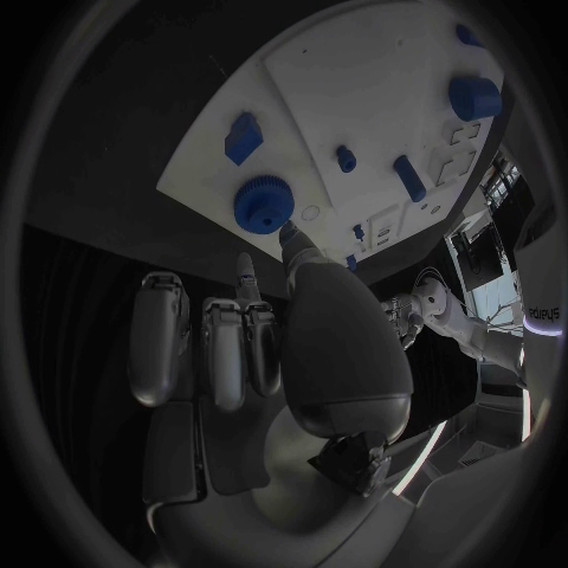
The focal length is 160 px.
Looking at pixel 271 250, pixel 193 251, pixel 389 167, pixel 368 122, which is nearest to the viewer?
pixel 368 122

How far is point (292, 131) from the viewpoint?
0.326 ft

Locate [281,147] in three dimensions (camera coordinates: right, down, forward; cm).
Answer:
(0.0, -8.7, 10.9)

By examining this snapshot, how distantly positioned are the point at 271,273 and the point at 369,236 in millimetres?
201

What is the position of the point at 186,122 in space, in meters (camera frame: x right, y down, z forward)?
(-0.067, -0.091, 0.078)

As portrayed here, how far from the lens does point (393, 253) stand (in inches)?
15.62

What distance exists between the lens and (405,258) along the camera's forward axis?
472 millimetres

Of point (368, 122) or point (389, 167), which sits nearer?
point (368, 122)

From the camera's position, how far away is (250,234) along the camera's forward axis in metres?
0.199

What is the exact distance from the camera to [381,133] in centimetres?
9.0

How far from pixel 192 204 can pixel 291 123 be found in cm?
10.7

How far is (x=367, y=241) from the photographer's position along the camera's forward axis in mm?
283

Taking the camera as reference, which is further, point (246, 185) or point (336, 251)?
point (336, 251)

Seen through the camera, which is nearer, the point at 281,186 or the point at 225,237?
the point at 281,186

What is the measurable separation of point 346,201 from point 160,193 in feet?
0.625

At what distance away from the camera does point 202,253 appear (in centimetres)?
21.1

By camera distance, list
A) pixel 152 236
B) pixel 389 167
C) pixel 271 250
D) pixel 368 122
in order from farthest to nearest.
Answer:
pixel 271 250
pixel 152 236
pixel 389 167
pixel 368 122

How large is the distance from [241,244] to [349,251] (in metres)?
0.217

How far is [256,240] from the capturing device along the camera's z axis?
0.694ft

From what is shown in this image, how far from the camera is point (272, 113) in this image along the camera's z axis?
8.5 cm

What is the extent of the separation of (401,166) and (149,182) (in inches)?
9.17

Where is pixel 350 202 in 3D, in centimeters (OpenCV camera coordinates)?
(7.9, -7.2, 16.0)

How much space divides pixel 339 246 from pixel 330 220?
0.083 metres
